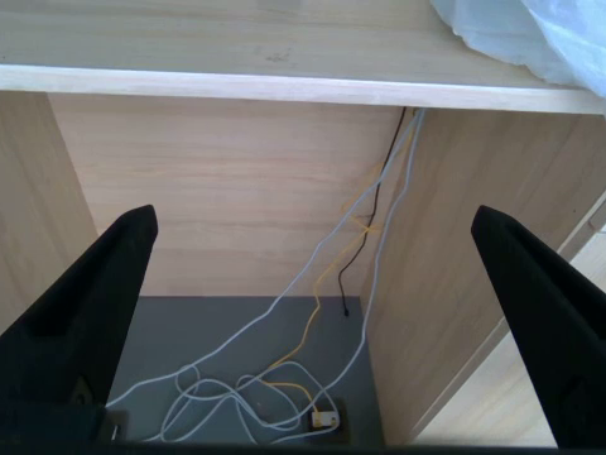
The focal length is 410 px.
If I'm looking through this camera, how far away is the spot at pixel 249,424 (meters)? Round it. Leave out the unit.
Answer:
1.03
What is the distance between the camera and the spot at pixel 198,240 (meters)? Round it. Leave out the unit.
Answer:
1.08
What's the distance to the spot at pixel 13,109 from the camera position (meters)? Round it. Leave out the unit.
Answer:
0.67
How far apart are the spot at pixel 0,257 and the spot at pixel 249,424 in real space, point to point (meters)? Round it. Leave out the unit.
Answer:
0.69
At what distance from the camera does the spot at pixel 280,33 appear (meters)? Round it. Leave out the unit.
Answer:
0.34
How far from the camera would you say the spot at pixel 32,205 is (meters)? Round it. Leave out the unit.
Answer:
0.73
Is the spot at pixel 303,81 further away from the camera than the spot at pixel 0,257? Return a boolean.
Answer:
False
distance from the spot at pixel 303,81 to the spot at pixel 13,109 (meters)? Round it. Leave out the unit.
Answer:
0.64
